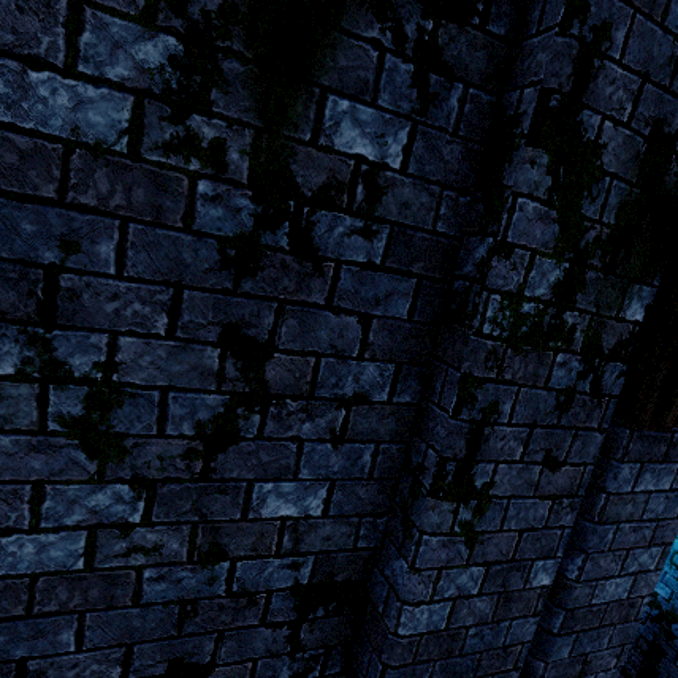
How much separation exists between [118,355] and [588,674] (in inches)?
132

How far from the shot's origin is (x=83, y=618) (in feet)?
6.70

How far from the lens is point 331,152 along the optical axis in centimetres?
190

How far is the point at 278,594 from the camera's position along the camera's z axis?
2.36m

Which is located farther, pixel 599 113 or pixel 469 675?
pixel 469 675

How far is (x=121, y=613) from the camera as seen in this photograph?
2.09 meters

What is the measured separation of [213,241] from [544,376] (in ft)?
4.88

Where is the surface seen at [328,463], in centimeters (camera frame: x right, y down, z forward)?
(-4, 56, 226)

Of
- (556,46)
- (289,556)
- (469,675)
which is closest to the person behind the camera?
(556,46)

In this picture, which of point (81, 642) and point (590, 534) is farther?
point (590, 534)

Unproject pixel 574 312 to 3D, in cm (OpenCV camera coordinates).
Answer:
(103, -11, 216)

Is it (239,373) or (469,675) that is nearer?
(239,373)

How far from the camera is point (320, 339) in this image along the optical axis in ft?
6.84

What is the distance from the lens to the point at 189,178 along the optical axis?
1.76 meters

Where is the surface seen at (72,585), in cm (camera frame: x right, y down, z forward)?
(-103, 96, 199)

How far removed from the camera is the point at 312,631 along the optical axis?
2.49 m

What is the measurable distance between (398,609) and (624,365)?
1582 millimetres

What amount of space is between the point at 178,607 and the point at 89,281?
1431mm

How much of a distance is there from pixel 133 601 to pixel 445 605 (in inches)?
55.4

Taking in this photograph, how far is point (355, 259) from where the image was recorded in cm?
205

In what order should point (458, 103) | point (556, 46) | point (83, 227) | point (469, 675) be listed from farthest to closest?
point (469, 675) → point (458, 103) → point (556, 46) → point (83, 227)

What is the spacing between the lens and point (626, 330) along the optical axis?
2.31 meters

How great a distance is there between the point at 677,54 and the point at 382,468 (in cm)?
211
